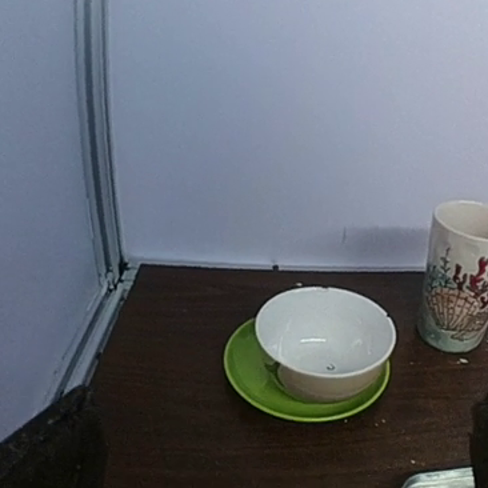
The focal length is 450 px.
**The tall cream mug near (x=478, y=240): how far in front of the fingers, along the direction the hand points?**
0.251 meters from the fingertips.

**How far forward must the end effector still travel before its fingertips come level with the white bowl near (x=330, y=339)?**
About 0.244 meters along the axis.

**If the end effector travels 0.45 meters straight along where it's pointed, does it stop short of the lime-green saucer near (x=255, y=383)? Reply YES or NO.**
NO

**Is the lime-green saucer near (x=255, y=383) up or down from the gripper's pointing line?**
The gripper should go down.

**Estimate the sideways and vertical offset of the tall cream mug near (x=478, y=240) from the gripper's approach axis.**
You'd move 0.166 meters right and 0.106 meters down.

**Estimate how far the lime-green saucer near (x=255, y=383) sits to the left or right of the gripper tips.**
I'd say 0.028 meters left.

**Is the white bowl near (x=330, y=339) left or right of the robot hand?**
Easy: right.

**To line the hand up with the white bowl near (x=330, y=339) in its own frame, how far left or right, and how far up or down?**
Move the gripper 0.040 meters right and 0.208 meters down.

